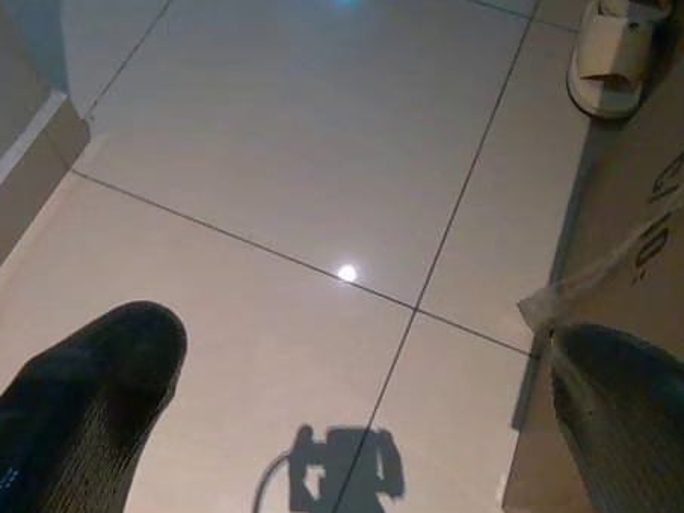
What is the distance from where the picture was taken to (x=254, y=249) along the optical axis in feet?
2.750

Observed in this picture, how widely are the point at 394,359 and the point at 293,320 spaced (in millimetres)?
140

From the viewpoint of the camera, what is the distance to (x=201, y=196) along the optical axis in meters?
0.865

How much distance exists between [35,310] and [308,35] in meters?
0.579

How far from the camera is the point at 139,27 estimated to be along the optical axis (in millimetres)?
970

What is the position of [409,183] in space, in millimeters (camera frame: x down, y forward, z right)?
(-103, 890, 95)

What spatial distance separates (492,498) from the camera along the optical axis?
0.724m

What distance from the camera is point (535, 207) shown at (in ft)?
2.881

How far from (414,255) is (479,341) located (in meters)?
0.144

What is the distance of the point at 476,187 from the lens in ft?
2.917

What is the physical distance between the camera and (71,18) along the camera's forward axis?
0.969 m

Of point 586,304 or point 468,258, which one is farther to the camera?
point 468,258

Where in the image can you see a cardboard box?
(681, 272)

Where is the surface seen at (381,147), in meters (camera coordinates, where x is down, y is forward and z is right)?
(-0.158, 0.910, 0.056)

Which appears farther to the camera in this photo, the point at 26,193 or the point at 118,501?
the point at 26,193

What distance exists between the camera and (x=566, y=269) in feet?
2.665

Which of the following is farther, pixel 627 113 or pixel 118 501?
pixel 627 113

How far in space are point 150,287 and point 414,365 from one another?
0.363 m
